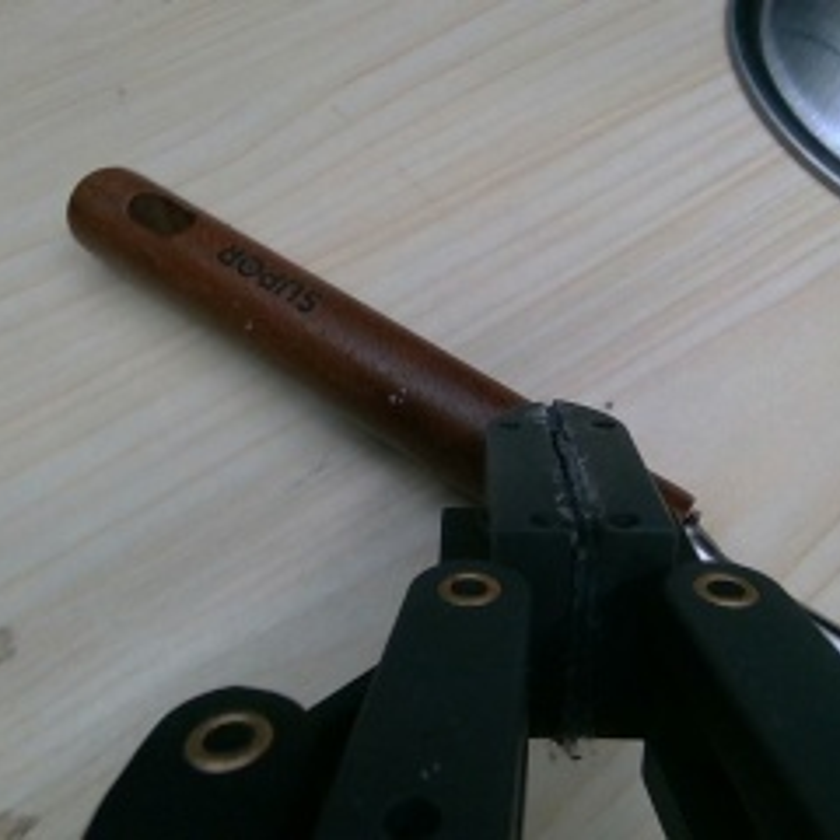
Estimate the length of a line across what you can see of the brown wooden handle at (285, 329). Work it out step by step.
Real size ≈ 1.6 cm
Edge pixels: (269, 357), (315, 279)
Apparent size = √((315 - 269)² + (357 - 279)²) = 91 px
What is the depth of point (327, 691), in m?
0.12
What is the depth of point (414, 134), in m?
0.17
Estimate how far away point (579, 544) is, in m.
0.08
